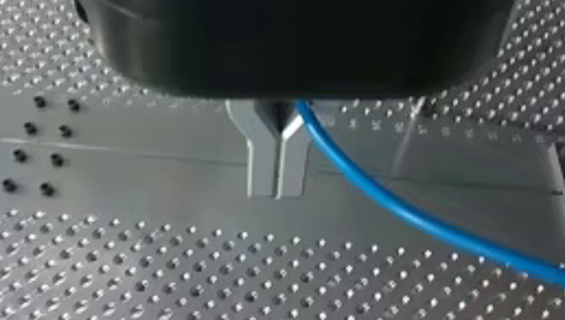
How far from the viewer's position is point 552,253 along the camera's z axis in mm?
530

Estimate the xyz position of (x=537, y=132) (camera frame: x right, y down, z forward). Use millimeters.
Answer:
(221, -24, 602)

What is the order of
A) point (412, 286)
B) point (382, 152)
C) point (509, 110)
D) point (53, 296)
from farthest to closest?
point (509, 110) > point (382, 152) > point (412, 286) > point (53, 296)

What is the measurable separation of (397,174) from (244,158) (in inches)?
5.02

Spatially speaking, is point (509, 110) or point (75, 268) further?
point (509, 110)

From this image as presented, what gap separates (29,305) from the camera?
46.0 centimetres

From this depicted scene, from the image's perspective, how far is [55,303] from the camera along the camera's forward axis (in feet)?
1.53

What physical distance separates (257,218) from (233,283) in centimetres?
5.9

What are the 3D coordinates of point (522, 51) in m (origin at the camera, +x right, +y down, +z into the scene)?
(0.230, -0.105, 0.663)

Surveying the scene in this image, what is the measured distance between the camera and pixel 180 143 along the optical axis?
0.56 meters

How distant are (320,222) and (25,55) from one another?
0.32 meters

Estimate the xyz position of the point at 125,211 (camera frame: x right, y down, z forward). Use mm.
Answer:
(-122, 40, 513)

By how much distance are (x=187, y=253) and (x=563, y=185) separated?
0.31 metres

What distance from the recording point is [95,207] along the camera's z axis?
1.684 feet

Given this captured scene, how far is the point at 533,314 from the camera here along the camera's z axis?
0.49 metres

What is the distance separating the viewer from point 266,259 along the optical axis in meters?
0.50

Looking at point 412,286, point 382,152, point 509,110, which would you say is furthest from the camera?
point 509,110

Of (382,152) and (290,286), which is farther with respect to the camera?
(382,152)

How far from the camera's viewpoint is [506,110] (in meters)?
0.61

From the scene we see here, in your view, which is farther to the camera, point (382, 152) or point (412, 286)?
point (382, 152)

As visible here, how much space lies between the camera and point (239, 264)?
496mm

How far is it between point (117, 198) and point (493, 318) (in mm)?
293

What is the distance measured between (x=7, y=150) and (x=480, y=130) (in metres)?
0.41
